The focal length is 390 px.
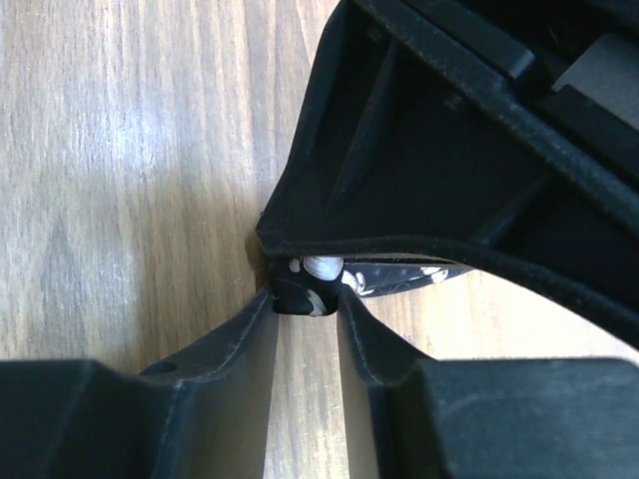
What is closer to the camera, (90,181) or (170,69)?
(90,181)

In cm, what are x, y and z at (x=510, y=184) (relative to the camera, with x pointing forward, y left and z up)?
(6.3, -3.1, 0.9)

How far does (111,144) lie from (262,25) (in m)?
0.089

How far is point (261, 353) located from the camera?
0.346ft

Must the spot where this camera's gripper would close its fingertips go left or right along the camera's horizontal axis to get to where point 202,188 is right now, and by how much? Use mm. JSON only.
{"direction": "left", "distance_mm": 38}

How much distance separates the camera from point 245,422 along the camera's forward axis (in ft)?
0.280

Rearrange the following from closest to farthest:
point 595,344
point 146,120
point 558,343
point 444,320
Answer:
point 146,120 < point 444,320 < point 558,343 < point 595,344

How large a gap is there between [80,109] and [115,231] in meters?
0.041

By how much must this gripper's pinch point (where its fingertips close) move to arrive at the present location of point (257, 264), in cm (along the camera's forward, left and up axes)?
(0.4, 1.9, 1.1)

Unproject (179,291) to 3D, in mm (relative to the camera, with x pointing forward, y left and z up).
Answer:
(133, 49, -17)

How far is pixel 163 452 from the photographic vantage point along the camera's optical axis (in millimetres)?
51

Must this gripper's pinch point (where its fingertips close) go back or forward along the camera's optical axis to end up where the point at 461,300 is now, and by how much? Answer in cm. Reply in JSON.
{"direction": "forward", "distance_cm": 7.9}

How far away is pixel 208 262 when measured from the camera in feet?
0.462

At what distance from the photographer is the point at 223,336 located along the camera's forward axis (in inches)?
3.73

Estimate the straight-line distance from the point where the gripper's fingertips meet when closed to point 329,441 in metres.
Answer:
0.063

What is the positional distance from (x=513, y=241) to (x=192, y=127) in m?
0.123

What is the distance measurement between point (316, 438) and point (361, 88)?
0.430 feet

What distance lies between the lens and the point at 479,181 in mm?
69

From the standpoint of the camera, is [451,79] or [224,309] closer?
[451,79]

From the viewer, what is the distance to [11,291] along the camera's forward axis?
106mm

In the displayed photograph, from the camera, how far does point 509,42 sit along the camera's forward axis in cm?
5.9

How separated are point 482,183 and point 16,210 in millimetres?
122

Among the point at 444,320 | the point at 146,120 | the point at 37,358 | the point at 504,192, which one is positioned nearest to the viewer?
the point at 504,192

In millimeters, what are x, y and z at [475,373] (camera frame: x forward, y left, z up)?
(33, -13, -11)

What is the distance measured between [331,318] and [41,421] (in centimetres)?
14.3

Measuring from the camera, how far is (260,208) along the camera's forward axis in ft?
0.517
